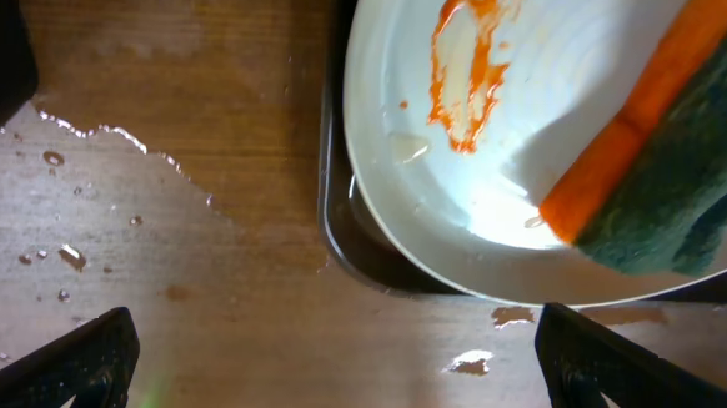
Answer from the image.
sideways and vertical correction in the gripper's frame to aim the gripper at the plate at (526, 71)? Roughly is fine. 65 mm right; 46 mm up.
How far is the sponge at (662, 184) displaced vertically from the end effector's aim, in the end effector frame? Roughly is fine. 16 mm up.
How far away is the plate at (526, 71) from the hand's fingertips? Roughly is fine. Approximately 106 mm.
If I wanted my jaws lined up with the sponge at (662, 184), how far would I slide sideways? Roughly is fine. 104 mm right.
